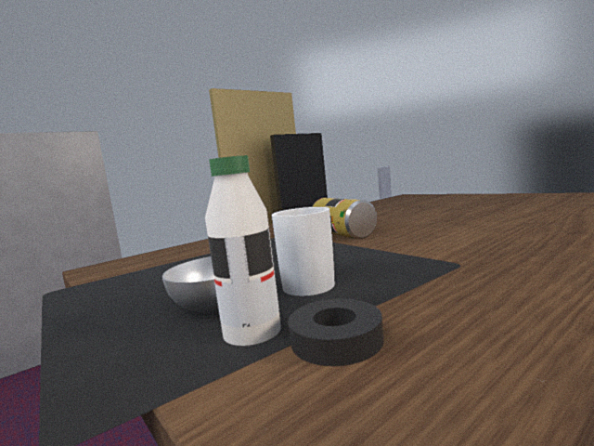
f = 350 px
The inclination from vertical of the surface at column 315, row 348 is 0°.
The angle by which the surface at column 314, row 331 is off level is 0°.
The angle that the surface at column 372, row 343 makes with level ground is 90°.
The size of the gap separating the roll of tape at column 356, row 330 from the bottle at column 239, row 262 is 16 mm.
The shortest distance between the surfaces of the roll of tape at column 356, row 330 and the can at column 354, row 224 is 285 mm.
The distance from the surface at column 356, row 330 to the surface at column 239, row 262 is 96 mm.
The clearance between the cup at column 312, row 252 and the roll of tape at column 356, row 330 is 63 mm.
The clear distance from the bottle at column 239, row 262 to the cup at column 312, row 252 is 54 mm.
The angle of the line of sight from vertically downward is 81°.
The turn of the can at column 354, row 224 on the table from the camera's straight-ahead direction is 27°.
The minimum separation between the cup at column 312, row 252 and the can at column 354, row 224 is 171 mm.
